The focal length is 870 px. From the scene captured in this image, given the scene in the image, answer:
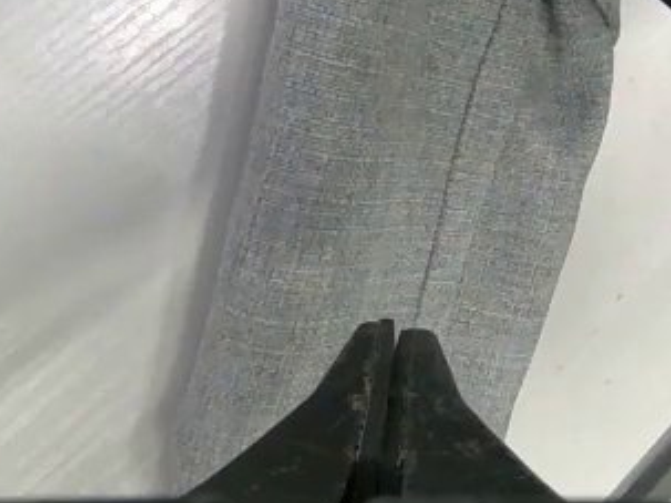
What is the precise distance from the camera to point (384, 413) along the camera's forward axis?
101 millimetres

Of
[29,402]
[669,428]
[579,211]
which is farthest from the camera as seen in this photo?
[669,428]

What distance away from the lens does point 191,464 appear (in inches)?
7.71

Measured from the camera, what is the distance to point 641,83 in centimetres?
23.6

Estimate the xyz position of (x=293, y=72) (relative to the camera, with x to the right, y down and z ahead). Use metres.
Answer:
(-0.008, -0.035, 0.171)

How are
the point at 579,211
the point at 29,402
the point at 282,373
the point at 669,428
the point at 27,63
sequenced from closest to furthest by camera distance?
the point at 27,63
the point at 29,402
the point at 282,373
the point at 579,211
the point at 669,428

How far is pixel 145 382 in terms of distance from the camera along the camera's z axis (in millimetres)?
186

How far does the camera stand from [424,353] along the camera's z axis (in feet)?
0.406

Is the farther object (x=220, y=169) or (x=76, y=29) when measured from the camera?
(x=220, y=169)

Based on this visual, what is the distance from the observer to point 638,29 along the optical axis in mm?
227

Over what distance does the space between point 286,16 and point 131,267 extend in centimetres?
5.7

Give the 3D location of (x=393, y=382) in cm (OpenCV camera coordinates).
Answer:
(0.8, 1.7, 11.3)

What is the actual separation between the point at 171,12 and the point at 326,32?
0.030 m

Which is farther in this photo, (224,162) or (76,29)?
(224,162)

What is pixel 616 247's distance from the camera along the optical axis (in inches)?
10.05

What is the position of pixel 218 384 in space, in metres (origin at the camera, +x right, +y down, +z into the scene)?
(-0.025, 0.028, 0.189)

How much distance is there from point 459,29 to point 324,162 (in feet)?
0.141

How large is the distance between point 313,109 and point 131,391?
0.069 metres

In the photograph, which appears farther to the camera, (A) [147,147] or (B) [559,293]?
(B) [559,293]

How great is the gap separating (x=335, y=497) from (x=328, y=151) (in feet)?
0.370

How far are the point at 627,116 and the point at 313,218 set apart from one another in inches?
4.19

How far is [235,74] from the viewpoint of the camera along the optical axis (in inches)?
6.76

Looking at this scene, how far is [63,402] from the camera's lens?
17.8cm
